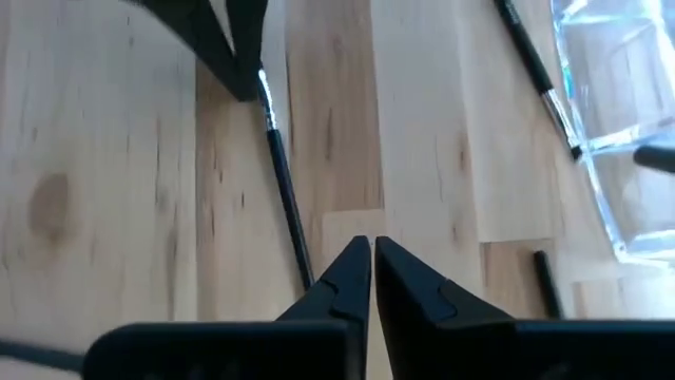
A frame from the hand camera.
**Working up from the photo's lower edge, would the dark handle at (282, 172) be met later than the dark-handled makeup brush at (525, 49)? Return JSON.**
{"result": "no"}

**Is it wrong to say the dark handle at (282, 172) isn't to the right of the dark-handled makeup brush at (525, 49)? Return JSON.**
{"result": "no"}

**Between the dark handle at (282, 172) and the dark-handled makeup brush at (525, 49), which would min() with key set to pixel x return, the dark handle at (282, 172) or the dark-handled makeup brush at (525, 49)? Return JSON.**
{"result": "the dark handle"}

